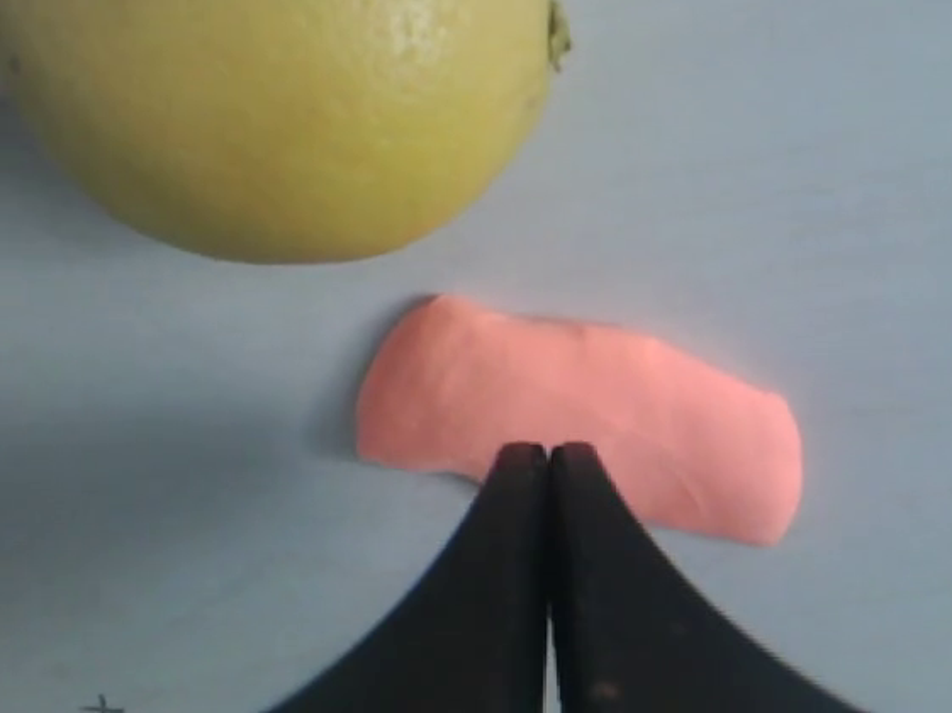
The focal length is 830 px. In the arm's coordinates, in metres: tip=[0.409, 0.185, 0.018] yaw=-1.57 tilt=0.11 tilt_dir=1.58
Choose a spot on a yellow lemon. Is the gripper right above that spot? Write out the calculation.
Yellow lemon: at (279, 68)
Spot straight below the gripper: (564, 415)
Error right in the picture ≈ -0.030 m
Error up in the picture ≈ 0.062 m
Picture right, in the arm's axes = (cos(yaw), sin(yaw)) = (cos(-1.57), sin(-1.57)) = (0.001, -1.000)
Picture up, in the arm's axes = (-sin(yaw), cos(yaw)) = (1.000, 0.001)
Move = error right · picture right + error up · picture up = -0.030 · (0.001, -1.000) + 0.062 · (1.000, 0.001) = (0.062, 0.030) m
Target = tip + move = (0.409, 0.185) + (0.062, 0.030) = (0.471, 0.215) m
Distance to move = √(0.062² + 0.030²) = 0.069 m
Lined up (within 0.02 m)? 0.069 ≥ 0.02, so no
